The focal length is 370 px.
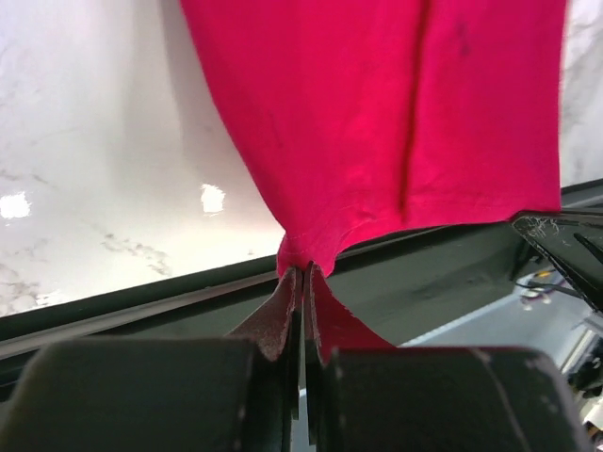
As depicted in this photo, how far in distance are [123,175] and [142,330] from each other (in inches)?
3.69

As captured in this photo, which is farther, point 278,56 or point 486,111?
point 486,111

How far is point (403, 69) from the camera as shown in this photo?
8.19 inches

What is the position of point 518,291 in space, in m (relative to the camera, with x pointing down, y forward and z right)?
(0.080, 0.460, 0.266)

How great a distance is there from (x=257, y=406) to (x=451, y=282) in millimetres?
350

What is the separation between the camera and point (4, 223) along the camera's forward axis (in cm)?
14.7

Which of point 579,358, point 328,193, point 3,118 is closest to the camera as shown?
point 3,118

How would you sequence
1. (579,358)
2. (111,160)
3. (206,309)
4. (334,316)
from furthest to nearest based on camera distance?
1. (579,358)
2. (206,309)
3. (111,160)
4. (334,316)

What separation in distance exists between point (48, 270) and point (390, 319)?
262mm

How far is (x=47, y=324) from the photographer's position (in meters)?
0.179

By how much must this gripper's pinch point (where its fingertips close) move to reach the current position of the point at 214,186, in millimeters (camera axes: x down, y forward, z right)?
(-39, 37, -45)

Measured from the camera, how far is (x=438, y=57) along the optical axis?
212 mm

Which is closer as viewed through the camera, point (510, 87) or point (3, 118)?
point (3, 118)

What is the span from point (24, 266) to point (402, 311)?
28.1cm

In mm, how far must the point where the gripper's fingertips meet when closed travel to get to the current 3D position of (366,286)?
152

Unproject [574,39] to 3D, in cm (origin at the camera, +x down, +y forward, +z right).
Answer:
(-14.1, 27.4, 20.0)

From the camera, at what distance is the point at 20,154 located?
5.47 inches

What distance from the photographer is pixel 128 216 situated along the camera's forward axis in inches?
6.75

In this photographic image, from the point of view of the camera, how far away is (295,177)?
0.585 feet

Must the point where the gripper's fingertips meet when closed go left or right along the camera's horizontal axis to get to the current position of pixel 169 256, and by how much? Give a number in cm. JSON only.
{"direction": "left", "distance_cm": 7.0}

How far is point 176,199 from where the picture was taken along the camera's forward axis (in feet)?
0.588

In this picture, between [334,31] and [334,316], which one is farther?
[334,31]

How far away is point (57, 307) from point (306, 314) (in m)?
0.147

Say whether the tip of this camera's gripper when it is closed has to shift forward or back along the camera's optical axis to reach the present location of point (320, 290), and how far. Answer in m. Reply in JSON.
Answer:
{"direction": "back", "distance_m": 0.037}

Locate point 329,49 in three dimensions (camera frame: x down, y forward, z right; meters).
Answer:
(-0.086, 0.178, 0.011)

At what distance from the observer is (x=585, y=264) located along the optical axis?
0.766ft

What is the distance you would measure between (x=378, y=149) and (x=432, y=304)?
202mm
